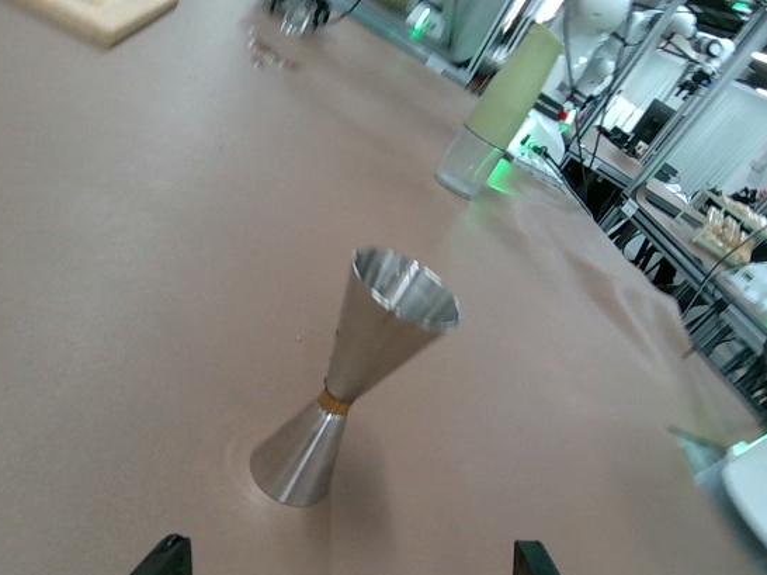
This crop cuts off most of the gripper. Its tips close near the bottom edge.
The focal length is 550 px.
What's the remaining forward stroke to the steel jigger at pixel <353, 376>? 6.3 cm
